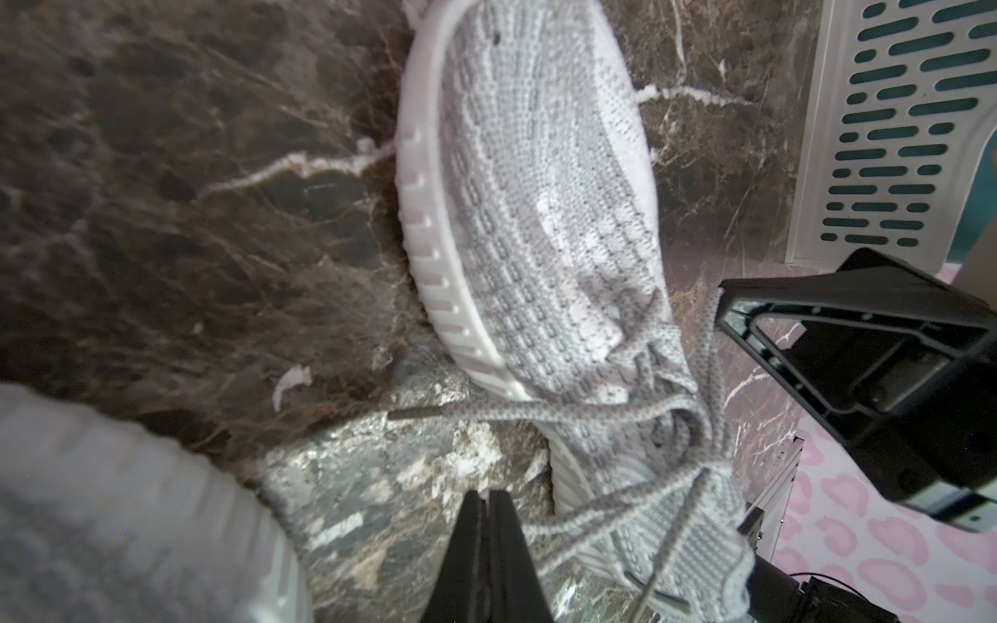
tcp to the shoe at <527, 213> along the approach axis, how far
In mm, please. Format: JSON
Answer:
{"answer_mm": 28}
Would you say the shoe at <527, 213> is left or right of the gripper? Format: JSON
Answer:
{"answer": "right"}
